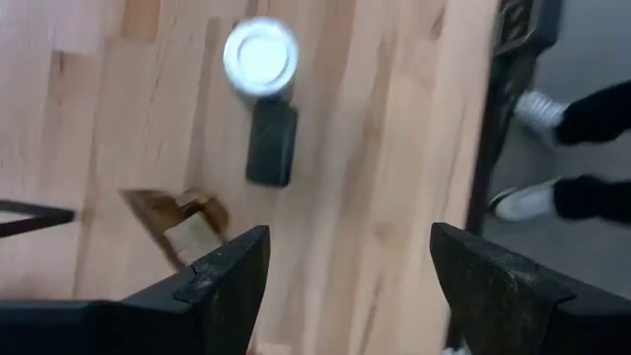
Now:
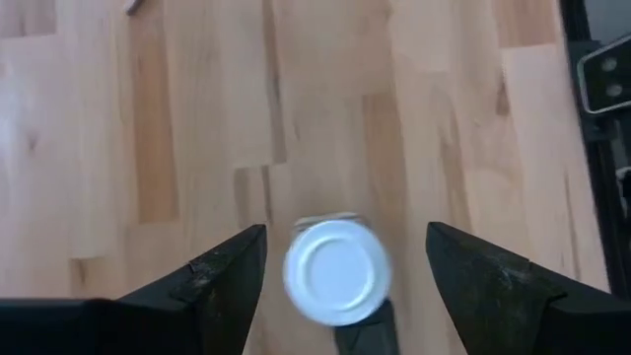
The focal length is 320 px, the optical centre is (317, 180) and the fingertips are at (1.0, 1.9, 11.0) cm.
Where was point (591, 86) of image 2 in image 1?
[504, 29]
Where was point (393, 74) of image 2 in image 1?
out of view
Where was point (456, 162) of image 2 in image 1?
[389, 59]
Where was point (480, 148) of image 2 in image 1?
[409, 57]
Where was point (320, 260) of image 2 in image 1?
[252, 47]
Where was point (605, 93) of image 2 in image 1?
[510, 35]
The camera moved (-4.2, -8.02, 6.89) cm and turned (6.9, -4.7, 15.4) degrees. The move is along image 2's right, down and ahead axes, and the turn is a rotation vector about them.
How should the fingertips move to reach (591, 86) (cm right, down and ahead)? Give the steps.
Same point in image 1: (504, 29)
Lens distortion: small
Without the rotation = (504, 29) rotated by (-6.9, 4.7, -15.4) degrees = (486, 22)
Shift in x = 486 - 591 = -105 px
Pixels from centre = 486 - 317 = 169 px
Depth = (focal length * move right - pixels from centre * move ahead) / shift = (320 * (-4.2) - 169 * 6.89) / (-105) = (-1344 - 1164.41) / (-105) = -2508.41 / (-105) = 23.9 cm
Right of the camera ≈ 20.7 cm
Down from the camera ≈ -7.1 cm
From the fingertips = (right, down, depth) - fingertips = (20.7, -7.1, 23.9) - (1.0, 1.9, 11.0) = (19.7, -9.0, 12.9) cm
Is that point where the fingertips would close? no
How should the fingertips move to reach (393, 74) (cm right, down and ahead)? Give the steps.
Same point in image 1: out of view, so can't triangulate
Depth by eye ≈ 25.3 cm
Right of the camera = (x - centre x) * depth / focal length = (393 - 317) * 25.3 / 320 = 6.0 cm
Down from the camera = (y - centre y) * depth / focal length = (74 - 180) * 25.3 / 320 = -8.4 cm
From the fingertips = (right, down, depth) - fingertips = (6.0, -8.4, 25.3) - (1.0, 1.9, 11.0) = (5.0, -10.3, 14.3) cm
Is that point where the fingertips would close? no
